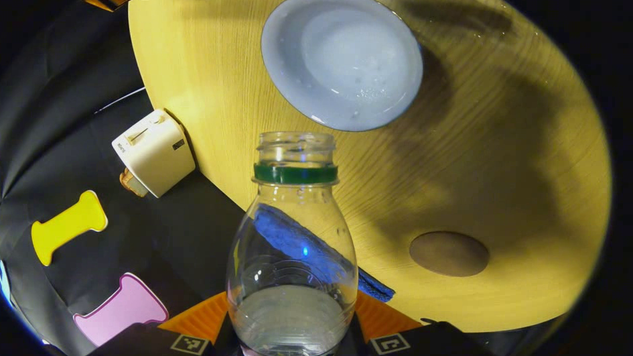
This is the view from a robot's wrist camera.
> how far away is the pale teacup at (341, 60) from the camera in this shot
9.1 centimeters.
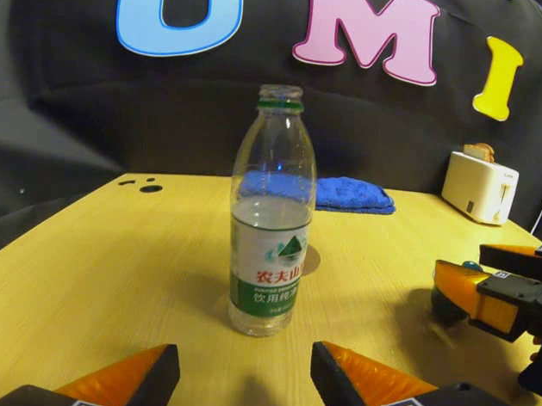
> how far away is the surface at (115, 121) from the camera in this shot
54.2 centimeters.
